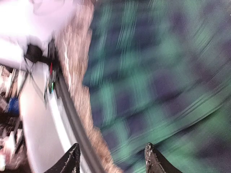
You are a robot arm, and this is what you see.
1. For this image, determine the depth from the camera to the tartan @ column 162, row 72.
22 centimeters
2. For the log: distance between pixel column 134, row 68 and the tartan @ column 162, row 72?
6 centimeters
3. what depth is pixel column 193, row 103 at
18 centimeters
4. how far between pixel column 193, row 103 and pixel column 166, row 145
9 centimeters
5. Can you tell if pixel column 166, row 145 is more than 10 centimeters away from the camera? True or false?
True
